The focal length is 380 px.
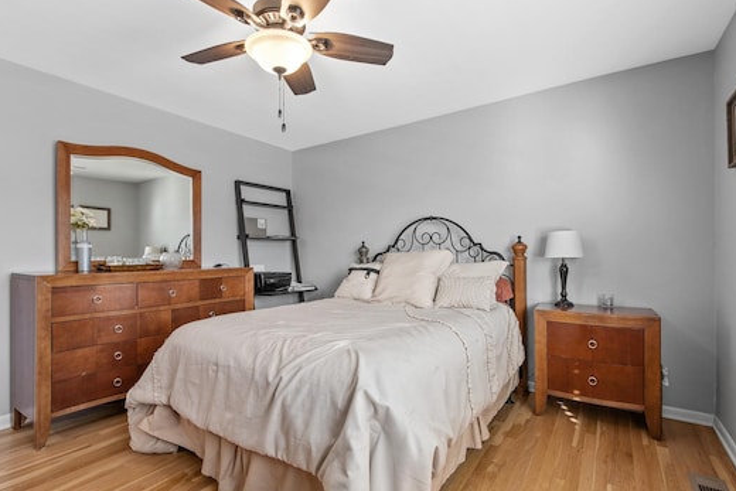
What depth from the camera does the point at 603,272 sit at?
2.86 meters

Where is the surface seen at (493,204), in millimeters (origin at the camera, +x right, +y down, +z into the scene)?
(1087, -349, 3360)

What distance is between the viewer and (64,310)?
2.33 meters

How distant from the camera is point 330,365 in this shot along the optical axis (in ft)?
4.86

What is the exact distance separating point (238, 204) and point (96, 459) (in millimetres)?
2572

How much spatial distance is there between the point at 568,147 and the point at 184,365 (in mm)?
3069

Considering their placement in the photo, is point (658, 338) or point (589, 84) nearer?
point (658, 338)

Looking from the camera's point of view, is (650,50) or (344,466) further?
(650,50)

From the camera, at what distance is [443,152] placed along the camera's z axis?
3648 millimetres

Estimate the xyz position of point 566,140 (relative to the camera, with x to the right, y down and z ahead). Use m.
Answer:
(1.55, -0.81, 3.05)

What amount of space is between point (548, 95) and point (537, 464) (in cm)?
267

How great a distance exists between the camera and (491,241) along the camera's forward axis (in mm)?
3354

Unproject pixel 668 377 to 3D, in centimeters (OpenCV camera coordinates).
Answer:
(206, 91, 262)

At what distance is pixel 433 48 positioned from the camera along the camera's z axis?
2506mm

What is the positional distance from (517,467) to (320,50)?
7.94 feet

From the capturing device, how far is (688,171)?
262 centimetres

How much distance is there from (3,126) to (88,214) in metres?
0.73

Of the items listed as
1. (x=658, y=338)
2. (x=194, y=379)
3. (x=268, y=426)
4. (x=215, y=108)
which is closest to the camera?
(x=268, y=426)

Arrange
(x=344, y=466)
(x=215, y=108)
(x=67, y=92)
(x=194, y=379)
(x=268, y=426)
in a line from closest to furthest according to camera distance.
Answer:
(x=344, y=466) → (x=268, y=426) → (x=194, y=379) → (x=67, y=92) → (x=215, y=108)

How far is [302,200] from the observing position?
15.4 ft

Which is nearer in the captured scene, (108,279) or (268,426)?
(268,426)

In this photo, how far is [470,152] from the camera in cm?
349

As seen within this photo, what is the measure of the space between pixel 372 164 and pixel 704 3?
267 cm
